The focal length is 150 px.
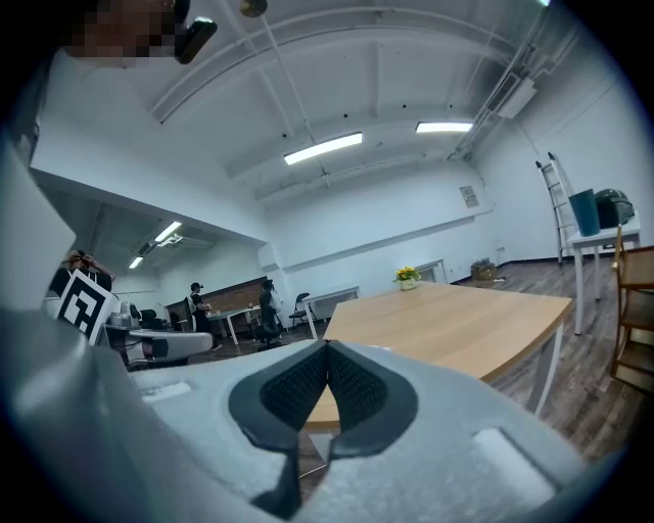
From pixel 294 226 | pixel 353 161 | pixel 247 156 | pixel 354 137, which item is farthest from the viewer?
pixel 294 226

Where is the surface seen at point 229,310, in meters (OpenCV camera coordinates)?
(-2.719, 1.284, 3.622)

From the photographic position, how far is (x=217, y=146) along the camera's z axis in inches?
69.80

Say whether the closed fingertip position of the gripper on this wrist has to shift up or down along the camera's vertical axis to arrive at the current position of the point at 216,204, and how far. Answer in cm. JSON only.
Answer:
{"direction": "up", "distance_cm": 93.3}

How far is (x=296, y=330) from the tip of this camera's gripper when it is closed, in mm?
3468

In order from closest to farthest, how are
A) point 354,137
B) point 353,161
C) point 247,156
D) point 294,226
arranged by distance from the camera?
point 354,137 → point 247,156 → point 353,161 → point 294,226

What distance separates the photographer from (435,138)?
97.41 inches

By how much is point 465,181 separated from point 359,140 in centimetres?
314.4

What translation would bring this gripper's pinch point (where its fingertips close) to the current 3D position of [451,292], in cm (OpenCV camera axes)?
(65.6, 10.9, 58.9)

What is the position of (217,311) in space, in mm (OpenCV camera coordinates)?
(-3184, 1369, 3660)

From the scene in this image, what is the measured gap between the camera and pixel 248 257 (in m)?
3.584

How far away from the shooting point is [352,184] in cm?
329.9

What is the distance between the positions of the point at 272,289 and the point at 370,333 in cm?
195.6

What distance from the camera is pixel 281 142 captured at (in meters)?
2.139

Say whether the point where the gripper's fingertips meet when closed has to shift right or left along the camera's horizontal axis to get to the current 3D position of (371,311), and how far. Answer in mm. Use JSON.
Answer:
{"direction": "right", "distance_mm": 249}

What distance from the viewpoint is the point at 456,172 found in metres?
2.908

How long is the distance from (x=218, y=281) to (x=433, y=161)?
646.2 centimetres

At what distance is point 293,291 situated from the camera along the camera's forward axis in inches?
137.23

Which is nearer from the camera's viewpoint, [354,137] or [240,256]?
[354,137]

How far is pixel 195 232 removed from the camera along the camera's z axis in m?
3.486

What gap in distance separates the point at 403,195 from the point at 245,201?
11.041 ft

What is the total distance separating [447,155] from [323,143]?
324.7 cm

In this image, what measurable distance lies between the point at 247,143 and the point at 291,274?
2744 mm

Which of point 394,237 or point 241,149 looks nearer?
point 241,149

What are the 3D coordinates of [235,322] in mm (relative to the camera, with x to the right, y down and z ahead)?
(-2496, 1579, 3536)

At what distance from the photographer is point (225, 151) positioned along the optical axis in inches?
76.47

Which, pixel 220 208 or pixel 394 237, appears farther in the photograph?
pixel 394 237
